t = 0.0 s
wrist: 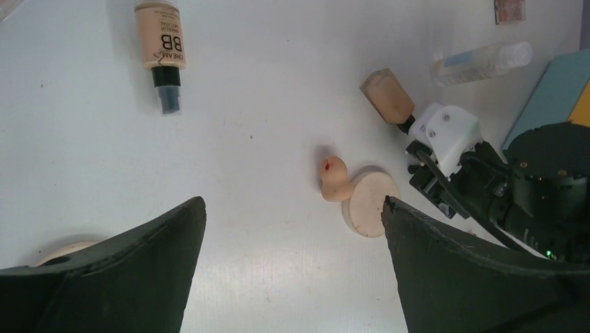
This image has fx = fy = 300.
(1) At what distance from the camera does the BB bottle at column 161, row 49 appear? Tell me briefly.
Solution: 25.2 cm.
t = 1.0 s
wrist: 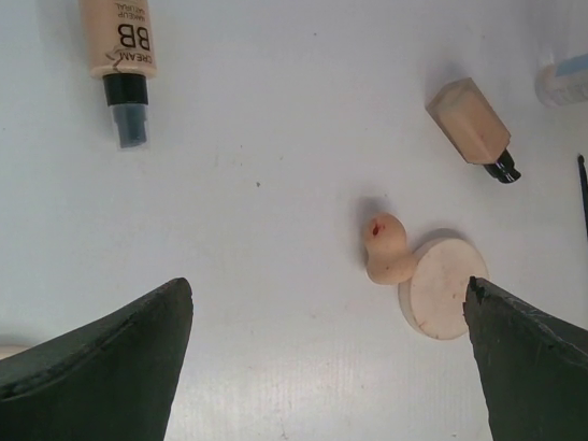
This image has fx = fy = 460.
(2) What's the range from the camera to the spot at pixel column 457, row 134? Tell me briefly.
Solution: 37.0 cm or so.
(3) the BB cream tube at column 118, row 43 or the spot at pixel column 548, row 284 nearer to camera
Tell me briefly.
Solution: The BB cream tube at column 118, row 43 is the nearer one.
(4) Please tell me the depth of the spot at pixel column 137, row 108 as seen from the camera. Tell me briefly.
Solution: The spot at pixel column 137, row 108 sits about 27.6 cm away.
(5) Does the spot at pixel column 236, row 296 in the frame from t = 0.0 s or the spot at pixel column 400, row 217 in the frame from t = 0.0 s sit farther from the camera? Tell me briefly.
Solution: Looks like the spot at pixel column 236, row 296 in the frame from t = 0.0 s.
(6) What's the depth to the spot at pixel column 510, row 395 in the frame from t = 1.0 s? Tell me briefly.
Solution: I'd say 10.6 cm.
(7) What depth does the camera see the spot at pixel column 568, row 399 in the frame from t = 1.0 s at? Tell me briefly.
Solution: Around 7.9 cm.
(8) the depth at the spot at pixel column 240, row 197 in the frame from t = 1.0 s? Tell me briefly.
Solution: Roughly 32.6 cm from the viewpoint.
